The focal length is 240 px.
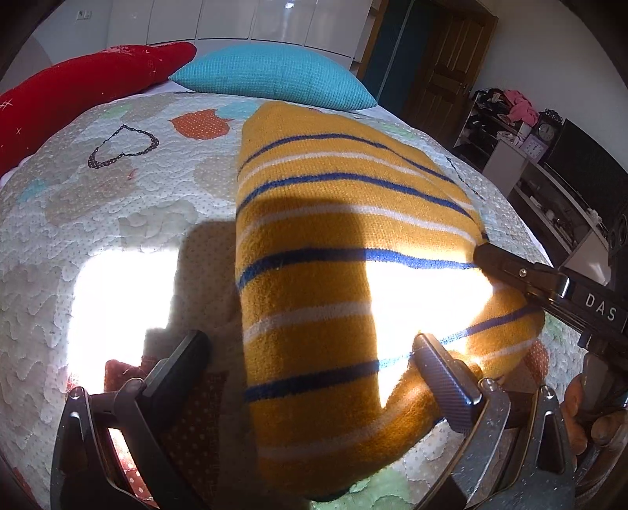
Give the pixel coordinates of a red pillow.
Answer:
(78, 82)

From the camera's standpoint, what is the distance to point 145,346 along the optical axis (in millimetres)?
92

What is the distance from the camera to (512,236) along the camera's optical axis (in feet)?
0.903

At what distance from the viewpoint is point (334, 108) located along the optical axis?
17.73 inches

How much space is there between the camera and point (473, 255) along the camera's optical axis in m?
0.132

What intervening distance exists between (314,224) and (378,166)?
6.0 cm

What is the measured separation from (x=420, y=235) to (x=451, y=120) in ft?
8.597

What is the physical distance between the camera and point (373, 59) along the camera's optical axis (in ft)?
6.725

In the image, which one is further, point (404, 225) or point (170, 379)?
point (404, 225)

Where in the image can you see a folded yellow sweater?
(338,243)

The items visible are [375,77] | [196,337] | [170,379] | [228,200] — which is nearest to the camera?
[170,379]

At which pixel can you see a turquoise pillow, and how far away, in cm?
(274, 73), 36.6 cm

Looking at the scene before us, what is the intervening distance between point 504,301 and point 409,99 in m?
3.260

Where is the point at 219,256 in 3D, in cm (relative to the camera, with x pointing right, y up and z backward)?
(-5.6, 0.4, -13.9)

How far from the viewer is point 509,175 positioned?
1123 mm

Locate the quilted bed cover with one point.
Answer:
(98, 220)

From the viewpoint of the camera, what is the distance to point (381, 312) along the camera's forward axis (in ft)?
0.290

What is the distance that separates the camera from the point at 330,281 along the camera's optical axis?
0.085 metres

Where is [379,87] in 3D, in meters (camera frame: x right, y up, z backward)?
(0.860, 2.222, -2.378)

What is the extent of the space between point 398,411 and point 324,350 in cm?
4.2

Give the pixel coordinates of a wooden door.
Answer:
[443, 67]

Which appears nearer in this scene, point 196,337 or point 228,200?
point 196,337
